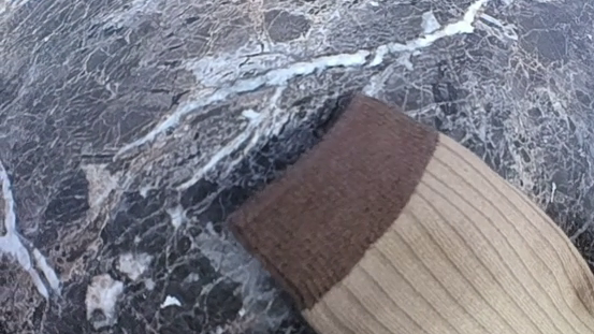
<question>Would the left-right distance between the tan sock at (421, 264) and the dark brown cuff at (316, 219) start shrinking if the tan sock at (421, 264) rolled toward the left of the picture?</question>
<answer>yes</answer>
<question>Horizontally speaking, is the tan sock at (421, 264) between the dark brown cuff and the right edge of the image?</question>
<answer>yes</answer>
